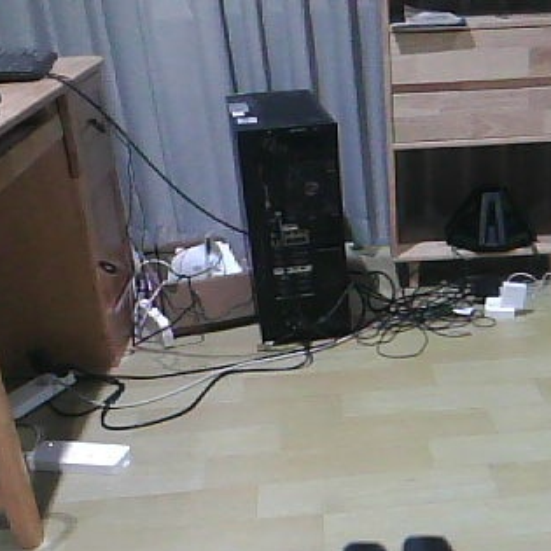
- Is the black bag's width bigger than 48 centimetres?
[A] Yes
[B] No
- [B] No
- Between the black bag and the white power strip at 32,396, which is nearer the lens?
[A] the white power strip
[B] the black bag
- [A] the white power strip
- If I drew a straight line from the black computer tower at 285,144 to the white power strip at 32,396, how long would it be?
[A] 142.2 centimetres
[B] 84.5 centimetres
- [B] 84.5 centimetres
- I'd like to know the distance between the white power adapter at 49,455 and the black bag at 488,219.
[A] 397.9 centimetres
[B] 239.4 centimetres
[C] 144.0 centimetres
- [C] 144.0 centimetres
